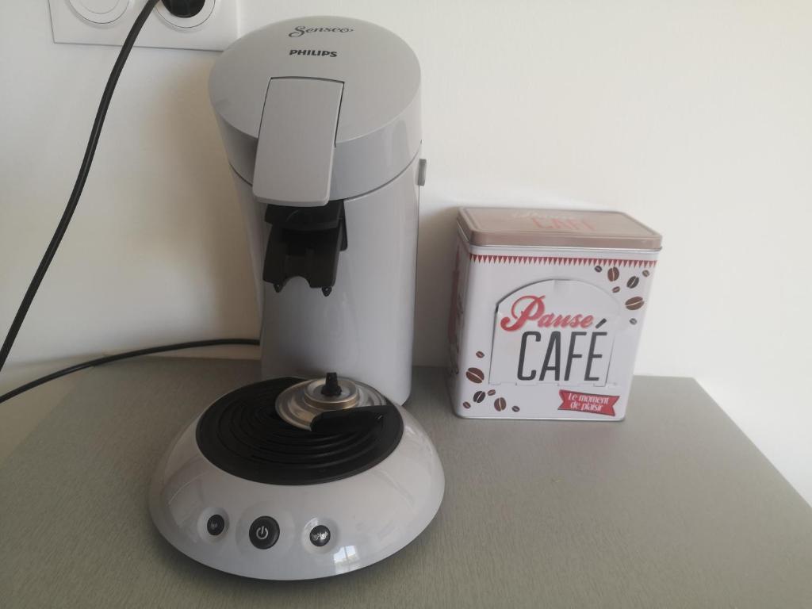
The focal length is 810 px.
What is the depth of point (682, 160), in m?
0.730
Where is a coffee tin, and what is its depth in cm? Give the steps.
Pixel: (547, 312)
Endpoints: (500, 417), (593, 211)
Size in the image = √((593 - 500)² + (417 - 211)²) = 226 px
True size ≈ 18.9 cm
Depth = focal length · true size / size in the image = 810 · 18.9 / 226 = 67.7 cm
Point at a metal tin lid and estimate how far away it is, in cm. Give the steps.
Pixel: (555, 228)
Endpoints: (460, 224), (661, 236)
Size in the image = √((661 - 460)² + (236 - 224)²) = 201 px
True size ≈ 16.6 cm
Depth = focal length · true size / size in the image = 810 · 16.6 / 201 = 66.9 cm
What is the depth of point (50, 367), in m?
0.805
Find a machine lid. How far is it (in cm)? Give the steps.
Pixel: (318, 108)
Endpoints: (217, 112), (419, 105)
Size in the image = √((419 - 217)² + (112 - 105)²) = 202 px
True size ≈ 13.2 cm
Depth = focal length · true size / size in the image = 810 · 13.2 / 202 = 52.9 cm
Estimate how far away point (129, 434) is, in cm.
67.0
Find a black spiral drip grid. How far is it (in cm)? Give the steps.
Pixel: (283, 443)
Endpoints: (197, 429), (391, 453)
Size in the image = √((391 - 197)² + (453 - 429)²) = 195 px
True size ≈ 13.6 cm
Depth = focal length · true size / size in the image = 810 · 13.6 / 195 = 56.5 cm
